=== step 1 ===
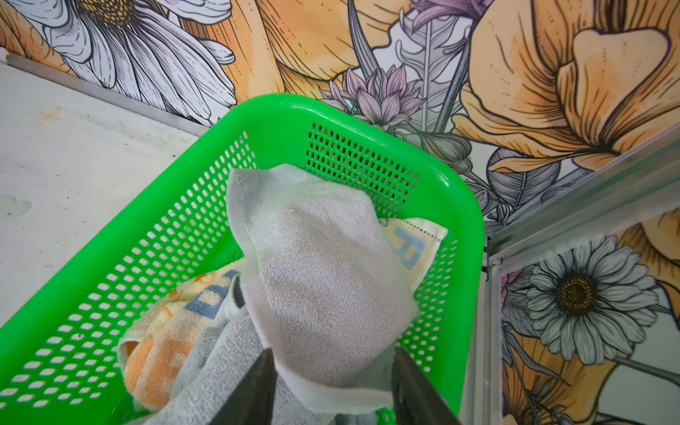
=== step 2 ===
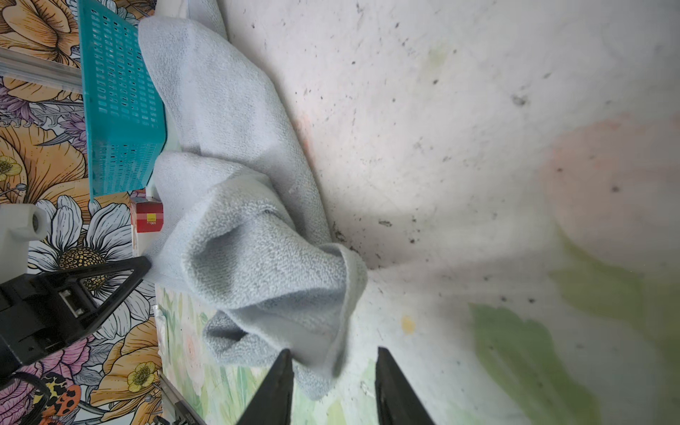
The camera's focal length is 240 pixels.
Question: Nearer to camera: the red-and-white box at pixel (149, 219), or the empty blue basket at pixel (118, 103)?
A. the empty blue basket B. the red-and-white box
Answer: A

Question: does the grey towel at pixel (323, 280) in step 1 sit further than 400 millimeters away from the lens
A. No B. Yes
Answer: A

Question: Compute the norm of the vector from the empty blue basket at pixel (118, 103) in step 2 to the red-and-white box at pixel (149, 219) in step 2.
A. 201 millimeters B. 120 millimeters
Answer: A

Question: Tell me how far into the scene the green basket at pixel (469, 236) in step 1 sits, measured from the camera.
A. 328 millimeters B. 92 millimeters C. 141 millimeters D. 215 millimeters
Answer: D

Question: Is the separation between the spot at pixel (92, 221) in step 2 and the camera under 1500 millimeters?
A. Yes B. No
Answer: A

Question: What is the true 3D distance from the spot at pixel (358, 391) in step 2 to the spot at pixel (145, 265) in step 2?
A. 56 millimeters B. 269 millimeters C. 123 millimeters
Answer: B

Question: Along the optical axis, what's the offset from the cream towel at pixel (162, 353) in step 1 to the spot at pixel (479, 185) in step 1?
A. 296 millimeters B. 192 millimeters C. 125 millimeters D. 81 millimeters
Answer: C

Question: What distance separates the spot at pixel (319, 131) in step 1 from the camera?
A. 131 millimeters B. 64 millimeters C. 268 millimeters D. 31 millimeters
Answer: C

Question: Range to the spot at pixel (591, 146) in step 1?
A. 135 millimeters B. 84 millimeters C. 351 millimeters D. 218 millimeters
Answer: D

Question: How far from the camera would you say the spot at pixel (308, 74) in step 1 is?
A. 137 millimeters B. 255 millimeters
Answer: B

